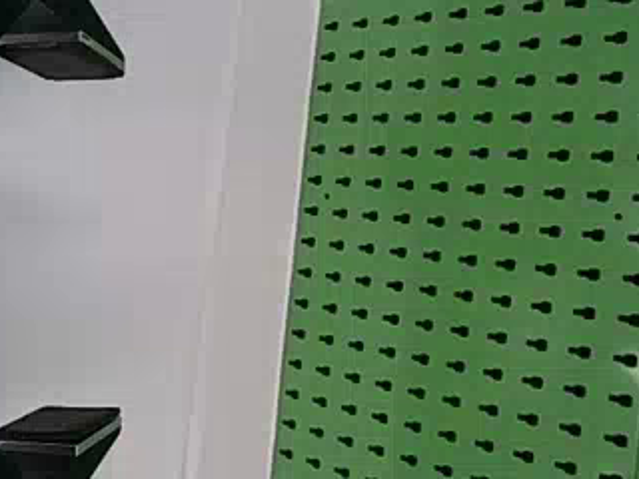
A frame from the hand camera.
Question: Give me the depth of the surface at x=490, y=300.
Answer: 0.578 m

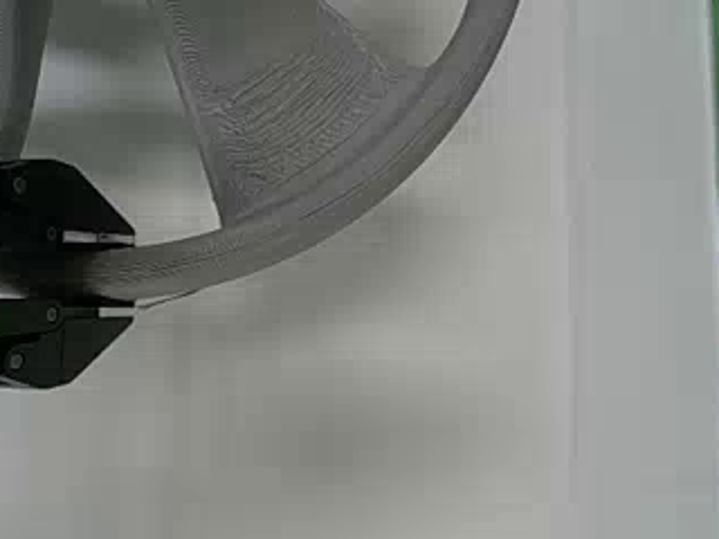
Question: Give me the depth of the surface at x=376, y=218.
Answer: 0.313 m

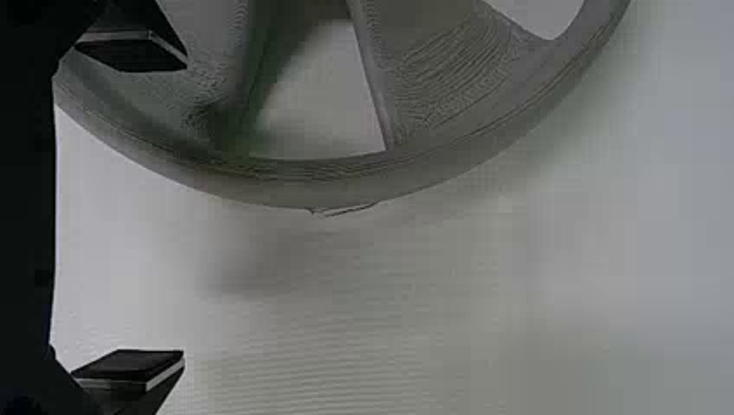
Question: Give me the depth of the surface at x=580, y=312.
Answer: 0.174 m

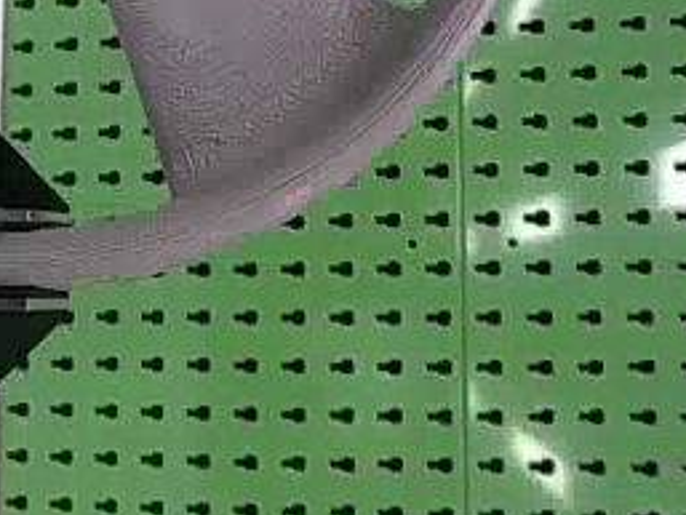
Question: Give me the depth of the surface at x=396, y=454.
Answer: 0.588 m

